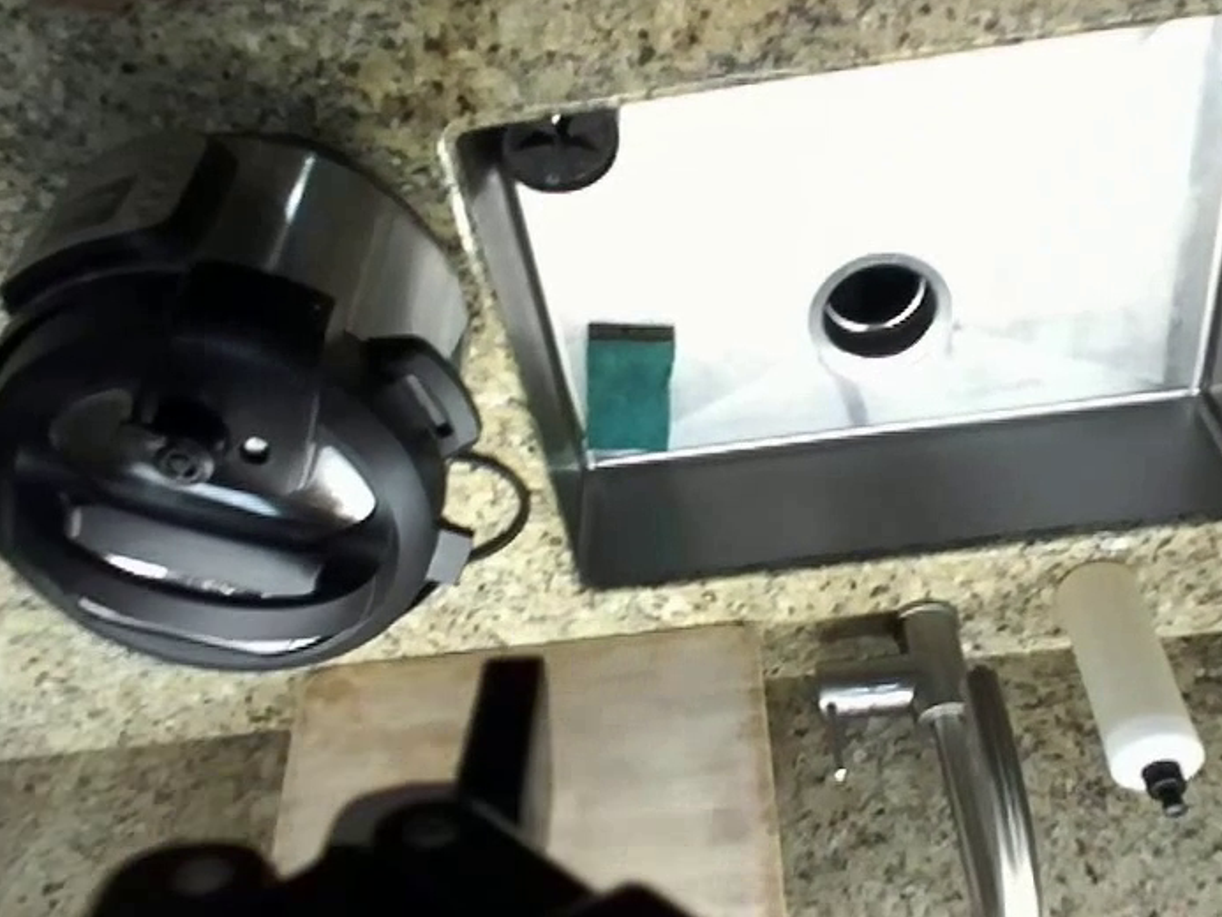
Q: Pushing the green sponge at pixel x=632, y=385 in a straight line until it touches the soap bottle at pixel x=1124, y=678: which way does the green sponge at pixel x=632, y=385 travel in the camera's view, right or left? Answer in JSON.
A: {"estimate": "right"}
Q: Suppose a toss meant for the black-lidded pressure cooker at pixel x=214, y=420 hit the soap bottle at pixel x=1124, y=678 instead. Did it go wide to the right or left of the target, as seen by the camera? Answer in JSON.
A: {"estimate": "right"}
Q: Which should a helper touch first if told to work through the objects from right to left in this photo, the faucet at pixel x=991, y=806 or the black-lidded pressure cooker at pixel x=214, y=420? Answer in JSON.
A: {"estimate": "the faucet"}
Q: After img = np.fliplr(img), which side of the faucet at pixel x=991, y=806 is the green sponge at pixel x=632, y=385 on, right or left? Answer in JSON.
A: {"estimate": "right"}
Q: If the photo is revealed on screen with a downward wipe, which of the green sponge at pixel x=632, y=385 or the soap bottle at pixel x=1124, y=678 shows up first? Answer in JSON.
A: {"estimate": "the green sponge"}
